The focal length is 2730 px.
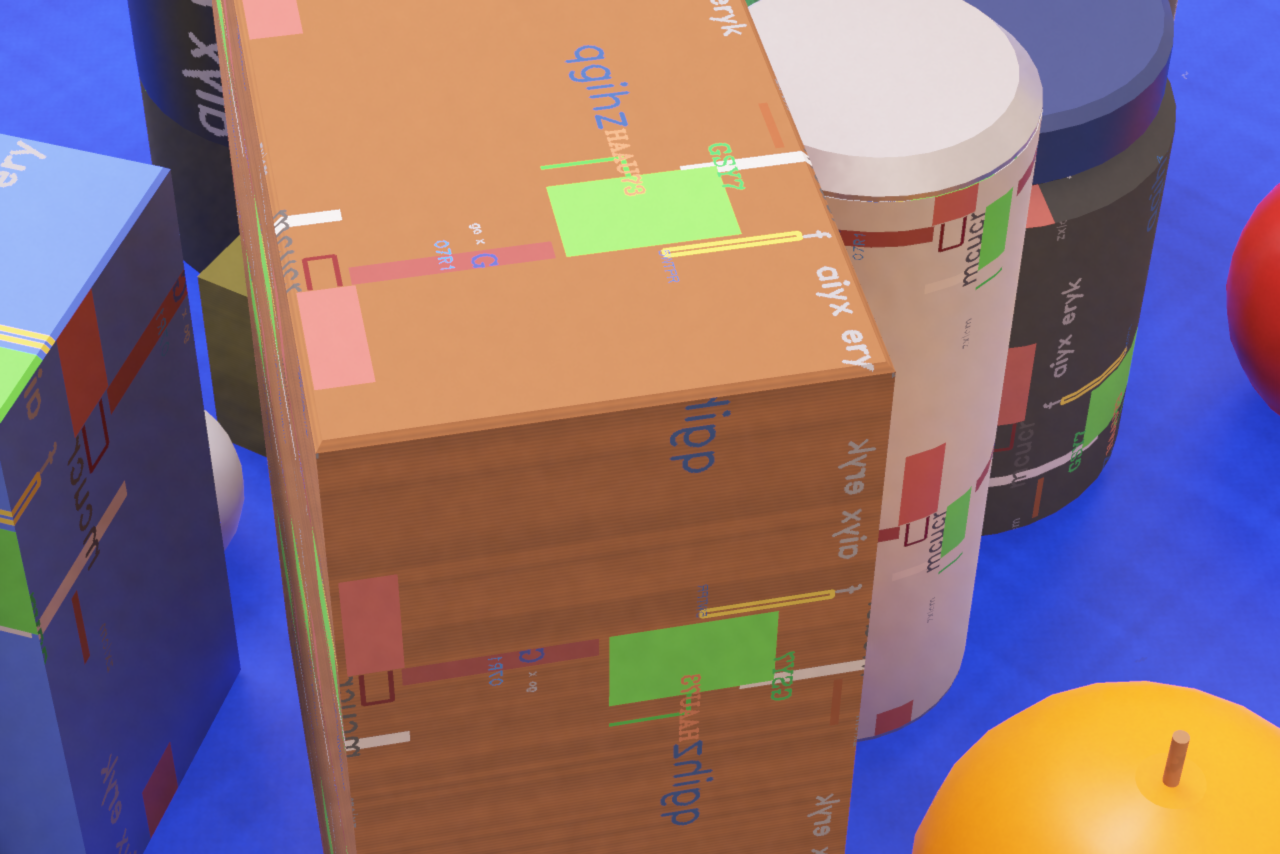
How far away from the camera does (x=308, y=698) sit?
41.8 centimetres

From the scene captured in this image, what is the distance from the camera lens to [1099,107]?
45.7 centimetres

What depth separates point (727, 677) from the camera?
11.43 inches

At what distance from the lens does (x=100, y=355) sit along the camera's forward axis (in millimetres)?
405

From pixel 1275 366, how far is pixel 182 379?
211 mm

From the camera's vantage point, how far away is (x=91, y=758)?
43.6 cm

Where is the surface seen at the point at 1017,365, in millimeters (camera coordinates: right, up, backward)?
(67, 11, -487)

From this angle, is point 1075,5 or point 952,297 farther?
point 1075,5

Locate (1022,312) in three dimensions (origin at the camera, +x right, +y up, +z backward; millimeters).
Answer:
(67, 20, -478)

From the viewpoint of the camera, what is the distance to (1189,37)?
641 mm

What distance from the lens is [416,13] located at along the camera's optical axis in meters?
0.303

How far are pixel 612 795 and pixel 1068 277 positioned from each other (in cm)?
20.3

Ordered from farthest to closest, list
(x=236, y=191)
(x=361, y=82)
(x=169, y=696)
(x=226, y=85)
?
1. (x=169, y=696)
2. (x=236, y=191)
3. (x=226, y=85)
4. (x=361, y=82)

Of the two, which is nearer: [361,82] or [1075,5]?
[361,82]

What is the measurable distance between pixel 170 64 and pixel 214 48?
0.051ft

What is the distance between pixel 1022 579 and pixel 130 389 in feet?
0.602

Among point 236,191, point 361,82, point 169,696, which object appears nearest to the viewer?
point 361,82

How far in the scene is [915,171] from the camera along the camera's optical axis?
15.58 inches

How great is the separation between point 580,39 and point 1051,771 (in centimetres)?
15.6

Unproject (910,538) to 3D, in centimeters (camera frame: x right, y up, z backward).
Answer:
(4.5, -1.8, -44.9)

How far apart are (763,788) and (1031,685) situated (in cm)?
20.2

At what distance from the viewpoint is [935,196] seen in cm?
39.7

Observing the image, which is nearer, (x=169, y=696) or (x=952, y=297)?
(x=952, y=297)
